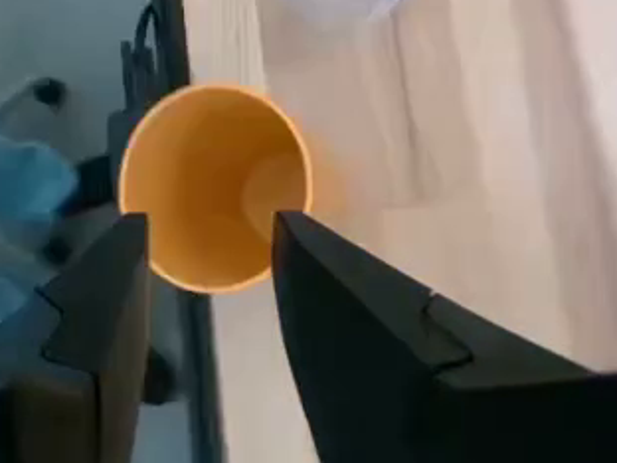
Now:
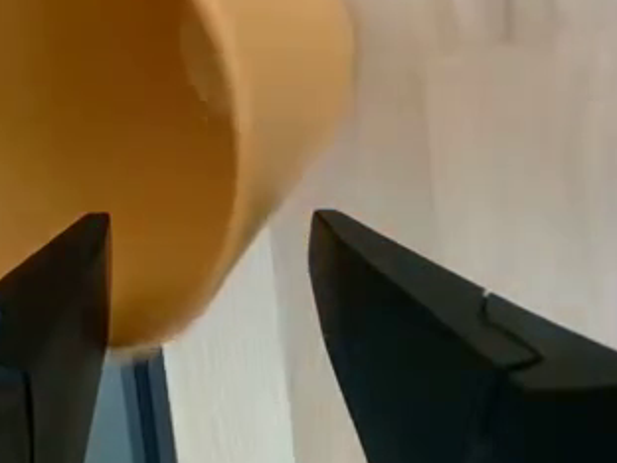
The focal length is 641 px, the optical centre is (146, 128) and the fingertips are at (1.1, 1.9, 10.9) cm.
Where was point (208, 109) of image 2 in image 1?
[259, 236]
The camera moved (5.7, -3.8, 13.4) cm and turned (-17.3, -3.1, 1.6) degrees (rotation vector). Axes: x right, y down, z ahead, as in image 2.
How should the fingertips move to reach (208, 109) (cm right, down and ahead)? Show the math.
In image 1: (259, 236)
Lens distortion: small
With the camera's turn undone = (259, 236) rotated by (17.3, 3.1, -1.6) degrees = (295, 37)
Shift in x = 295 - 208 = 87 px
Pixels from centre = 295 - 146 = 149 px
Depth = (focal length * move right - pixels from centre * move ahead) / shift = (641 * 5.7 - 149 * 13.4) / 87 = (3653.7 - 1996.6) / 87 = 1657.1 / 87 = 19.0 cm
Right of the camera = (x - centre x) * depth / focal length = (208 - 146) * 19.0 / 641 = 1.8 cm
Down from the camera = (y - centre y) * depth / focal length = (109 - 128) * 19.0 / 641 = -0.6 cm
Offset = (right, down, depth) - fingertips = (1.8, -0.6, 19.0) - (1.1, 1.9, 10.9) = (0.7, -2.5, 8.1) cm
Between the fingers? no
